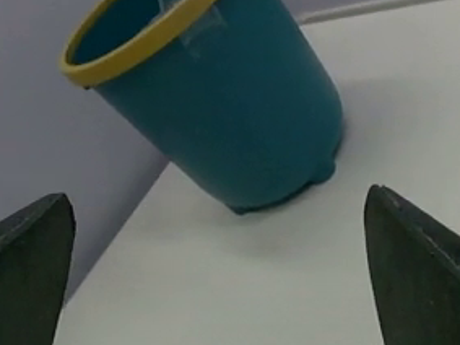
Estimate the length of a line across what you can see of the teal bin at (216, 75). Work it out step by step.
Actual size ≈ 19.7 cm
Opposite edges: (134, 124), (299, 33)
Apparent size = sqrt((299 - 134)^2 + (124 - 33)^2) = 188 px
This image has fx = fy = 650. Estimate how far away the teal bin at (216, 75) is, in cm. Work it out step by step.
Distance = focal length * actual size / apparent size = 650 * 19.7 / 188 = 68.1 cm
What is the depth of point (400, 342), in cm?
11.9
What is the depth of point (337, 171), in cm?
73.0
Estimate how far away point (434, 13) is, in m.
0.847
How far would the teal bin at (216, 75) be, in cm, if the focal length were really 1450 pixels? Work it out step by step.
Distance = focal length * actual size / apparent size = 1450 * 19.7 / 188 = 151.9 cm
